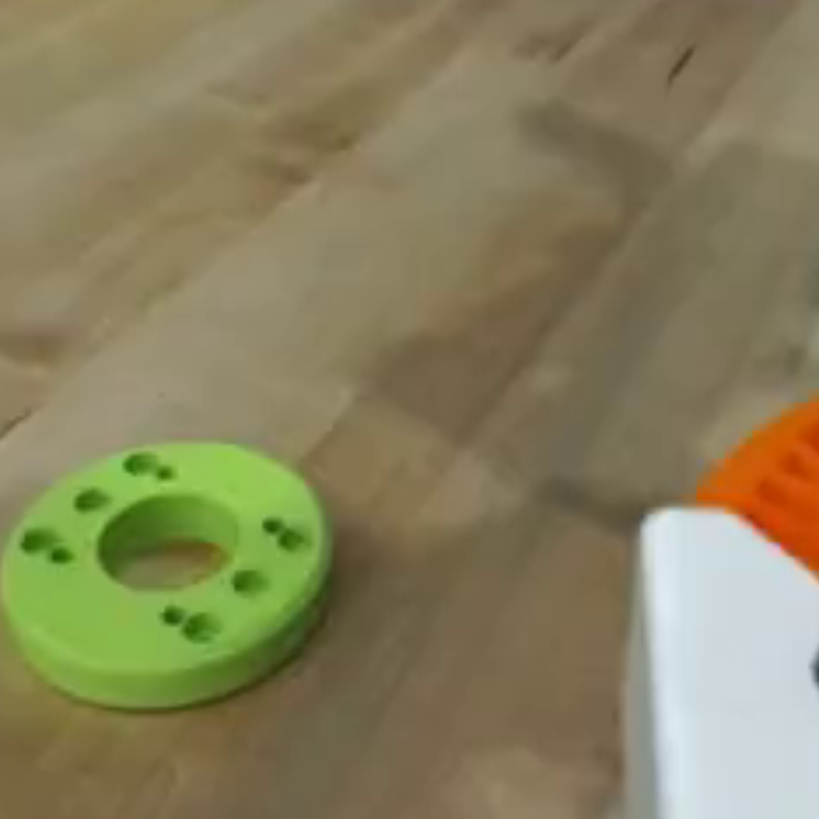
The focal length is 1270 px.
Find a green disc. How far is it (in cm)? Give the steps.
Pixel: (138, 645)
Edge pixels: (1, 577), (327, 577)
Span in the image = 327 − 1 = 326 px
Physical span ≈ 8.6 cm
Depth = focal length × physical span ÷ span in the image = 1270 × 8.6 ÷ 326 = 33.5 cm
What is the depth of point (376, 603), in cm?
37.1
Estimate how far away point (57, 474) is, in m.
0.402
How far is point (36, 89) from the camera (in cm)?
60.4
